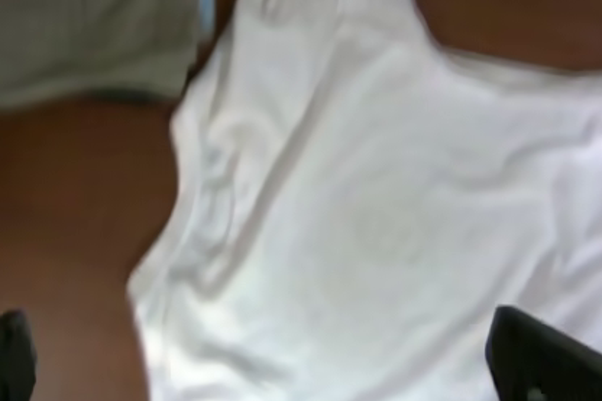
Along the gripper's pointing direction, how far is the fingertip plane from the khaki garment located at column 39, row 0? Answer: 36.2 cm
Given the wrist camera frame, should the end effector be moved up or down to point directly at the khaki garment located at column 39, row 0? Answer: Up
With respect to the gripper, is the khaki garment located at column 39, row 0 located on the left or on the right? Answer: Left
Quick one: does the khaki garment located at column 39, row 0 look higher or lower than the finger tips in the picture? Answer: Higher
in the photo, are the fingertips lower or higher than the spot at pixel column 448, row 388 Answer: Higher
